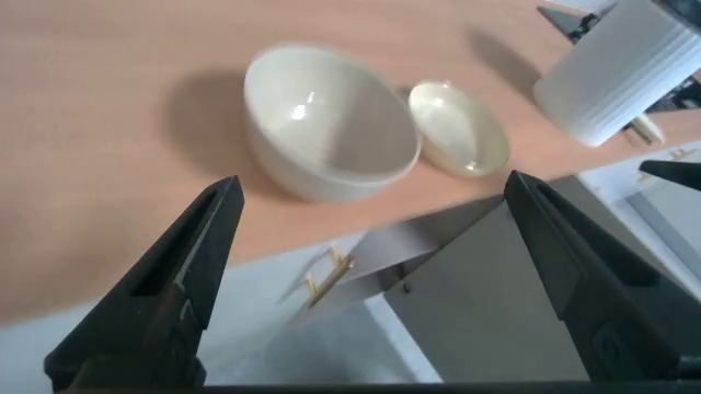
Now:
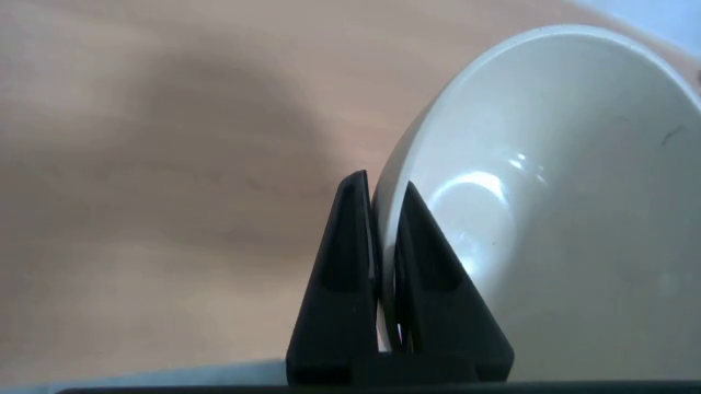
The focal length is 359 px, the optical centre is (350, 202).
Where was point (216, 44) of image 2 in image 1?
[147, 39]
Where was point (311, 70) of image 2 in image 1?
[230, 47]
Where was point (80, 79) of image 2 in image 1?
[48, 75]
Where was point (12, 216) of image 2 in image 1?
[36, 170]
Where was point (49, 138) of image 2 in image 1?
[42, 117]
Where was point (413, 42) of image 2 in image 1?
[304, 17]
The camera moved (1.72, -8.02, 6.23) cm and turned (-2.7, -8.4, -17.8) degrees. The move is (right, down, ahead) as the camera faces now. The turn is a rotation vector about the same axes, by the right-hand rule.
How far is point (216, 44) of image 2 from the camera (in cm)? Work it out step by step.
In image 1: (147, 39)
Lens distortion: small
Without the rotation = (147, 39) rotated by (2.7, 8.4, 17.8) degrees = (265, -17)
Disparity in y = -17 - 44 = -61 px
Pixels from centre = -17 - 202 = -219 px
Depth = (focal length * move down - pixels from centre * move ahead) / disparity = (359 * (-8.02) - (-219) * 6.23) / (-61) = (-2879.18 - (-1364.37)) / (-61) = -1514.81 / (-61) = 24.8 cm
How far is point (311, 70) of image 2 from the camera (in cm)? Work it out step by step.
In image 1: (230, 47)
Lens distortion: small
Without the rotation = (230, 47) rotated by (2.7, 8.4, 17.8) degrees = (338, 10)
Disparity in y = 10 - 70 = -60 px
Pixels from centre = 10 - 202 = -192 px
Depth = (focal length * move down - pixels from centre * move ahead) / disparity = (359 * (-8.02) - (-192) * 6.23) / (-60) = (-2879.18 - (-1196.16)) / (-60) = -1683.02 / (-60) = 28.1 cm
